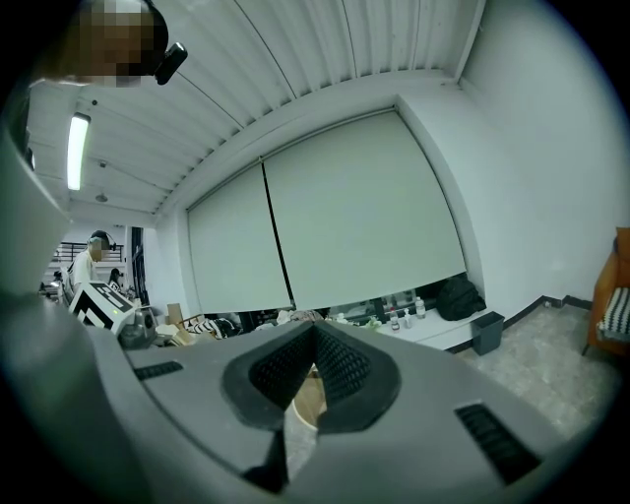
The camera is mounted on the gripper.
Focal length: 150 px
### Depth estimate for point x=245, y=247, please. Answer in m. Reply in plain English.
The depth of point x=245, y=247 is 1.705 metres.

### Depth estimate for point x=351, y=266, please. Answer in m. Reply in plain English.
The depth of point x=351, y=266 is 1.340 metres.

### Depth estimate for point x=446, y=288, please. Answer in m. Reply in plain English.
The depth of point x=446, y=288 is 0.997 metres.

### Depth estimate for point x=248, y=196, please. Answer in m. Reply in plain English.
The depth of point x=248, y=196 is 1.725 metres.

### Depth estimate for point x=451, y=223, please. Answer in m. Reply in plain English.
The depth of point x=451, y=223 is 1.068 metres.

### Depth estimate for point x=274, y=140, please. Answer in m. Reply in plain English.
The depth of point x=274, y=140 is 1.515 metres.

